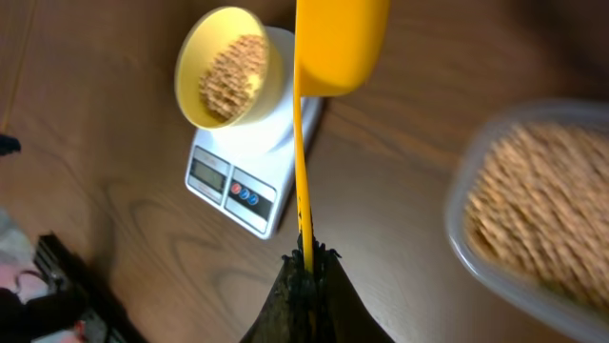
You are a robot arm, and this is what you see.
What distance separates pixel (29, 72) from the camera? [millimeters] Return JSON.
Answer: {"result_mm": 734}
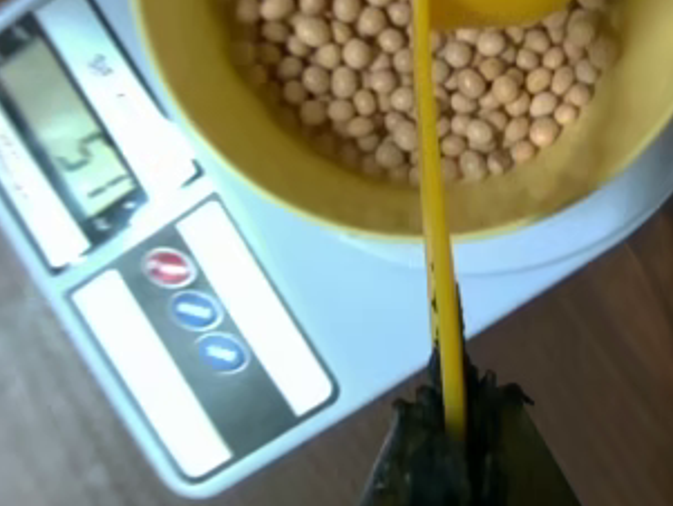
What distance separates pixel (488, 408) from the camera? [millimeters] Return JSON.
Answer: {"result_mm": 85}
